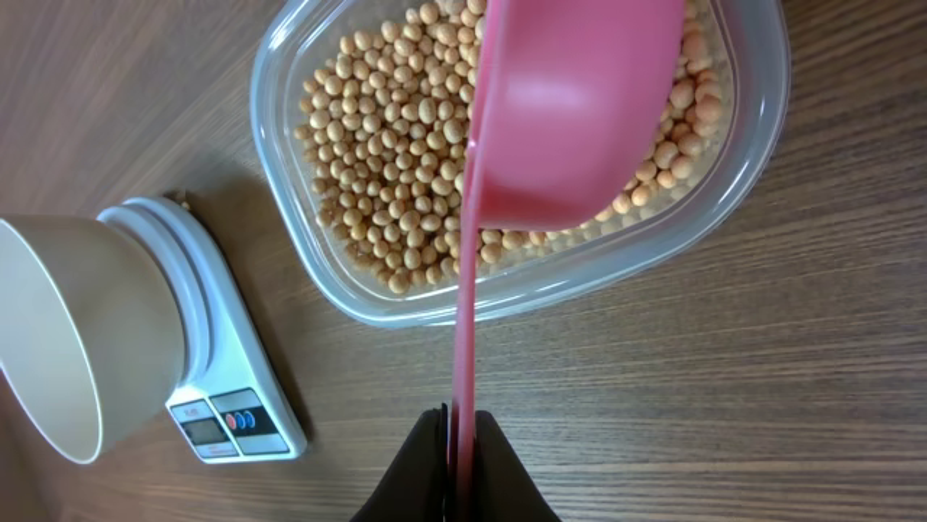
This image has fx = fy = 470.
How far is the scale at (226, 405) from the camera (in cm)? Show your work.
Actual span ≈ 21.4 cm
Opposite edges: (133, 199), (253, 460)
Apparent span = sqrt((253 - 133)^2 + (460 - 199)^2) = 287 px
Distance from the camera = focal length * actual span / apparent span = 470 * 21.4 / 287 = 35.0 cm
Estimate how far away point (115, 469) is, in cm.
58.6
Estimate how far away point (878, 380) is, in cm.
15.7
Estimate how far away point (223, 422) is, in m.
0.36
